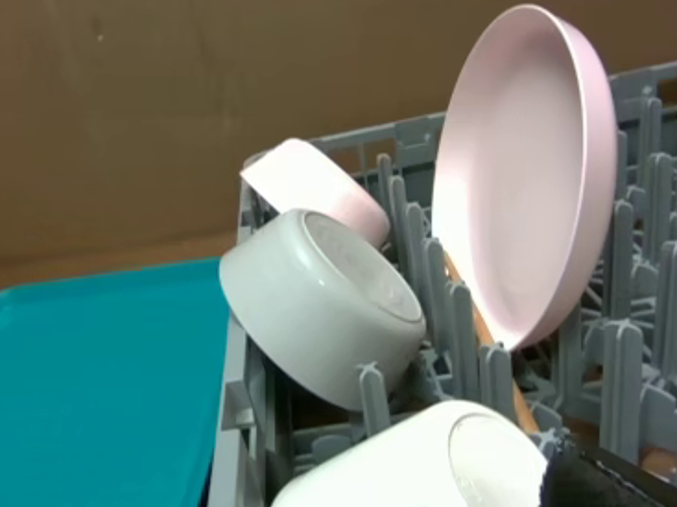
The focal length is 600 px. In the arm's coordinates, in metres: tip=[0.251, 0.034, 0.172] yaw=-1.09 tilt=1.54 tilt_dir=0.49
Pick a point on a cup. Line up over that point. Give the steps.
Cup: at (410, 498)
Where the gripper would land: below the picture
Offset right in the picture ≈ 0.028 m
Offset up in the picture ≈ 0.054 m
Picture right, in the arm's axes = (cos(yaw), sin(yaw)) = (cos(-1.09), sin(-1.09)) = (0.462, -0.887)
Picture up, in the arm's axes = (-sin(yaw), cos(yaw)) = (0.887, 0.462)
Move = offset right × picture right + offset up × picture up = 0.028 × (0.462, -0.887) + 0.054 × (0.887, 0.462) = (0.061, 0.000) m
Target = tip + move = (0.251, 0.034) + (0.061, 0.000) = (0.312, 0.034) m
Length of the move = √(0.061² + 0.000²) = 0.061 m
Lined up before the move (within 0.02 m)? 0.061 ≥ 0.02, so no
